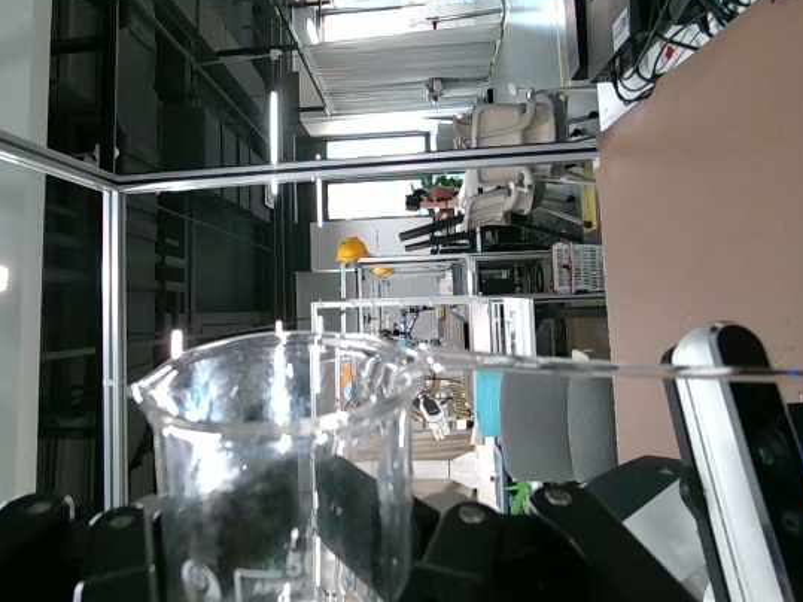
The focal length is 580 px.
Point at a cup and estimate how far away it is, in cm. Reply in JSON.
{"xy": [283, 429], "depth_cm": 9.6}
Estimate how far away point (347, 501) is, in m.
0.10
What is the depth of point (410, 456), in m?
0.11
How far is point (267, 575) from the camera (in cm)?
9.8
